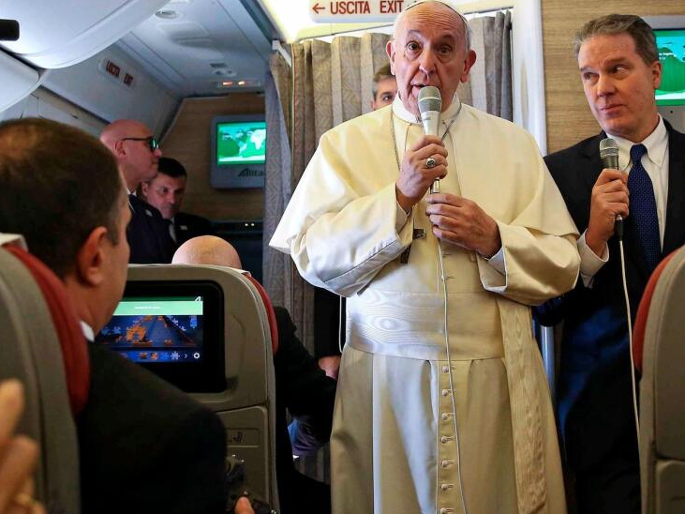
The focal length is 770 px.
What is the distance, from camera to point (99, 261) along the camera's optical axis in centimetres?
124

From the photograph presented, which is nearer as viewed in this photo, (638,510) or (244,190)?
(638,510)

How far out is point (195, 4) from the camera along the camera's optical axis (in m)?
4.83

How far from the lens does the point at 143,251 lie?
4.61m

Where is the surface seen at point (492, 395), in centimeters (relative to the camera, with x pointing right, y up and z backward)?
(46, -42, -231)

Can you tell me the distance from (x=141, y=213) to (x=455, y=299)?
9.55ft

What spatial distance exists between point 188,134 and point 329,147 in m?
4.78

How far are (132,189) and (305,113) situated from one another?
1.44 m

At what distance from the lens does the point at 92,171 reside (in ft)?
4.00

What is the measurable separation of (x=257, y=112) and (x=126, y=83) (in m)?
1.35

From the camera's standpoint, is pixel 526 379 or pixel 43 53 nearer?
pixel 526 379

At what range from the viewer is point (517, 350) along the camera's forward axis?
232 cm

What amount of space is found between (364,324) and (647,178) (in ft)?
3.44

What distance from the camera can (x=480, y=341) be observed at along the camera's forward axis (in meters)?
2.34

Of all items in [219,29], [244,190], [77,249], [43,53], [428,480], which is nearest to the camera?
[77,249]

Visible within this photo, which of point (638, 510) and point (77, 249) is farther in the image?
point (638, 510)

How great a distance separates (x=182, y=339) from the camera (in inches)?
73.5

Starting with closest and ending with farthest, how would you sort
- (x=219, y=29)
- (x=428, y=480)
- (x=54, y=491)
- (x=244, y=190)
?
(x=54, y=491), (x=428, y=480), (x=219, y=29), (x=244, y=190)

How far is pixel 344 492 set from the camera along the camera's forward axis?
237 centimetres

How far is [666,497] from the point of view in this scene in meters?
1.27

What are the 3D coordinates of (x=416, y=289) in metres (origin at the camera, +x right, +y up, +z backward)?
(0.23, -0.10, -2.35)

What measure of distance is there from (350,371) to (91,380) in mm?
1379

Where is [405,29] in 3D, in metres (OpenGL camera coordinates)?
(0.21, 0.76, -2.57)
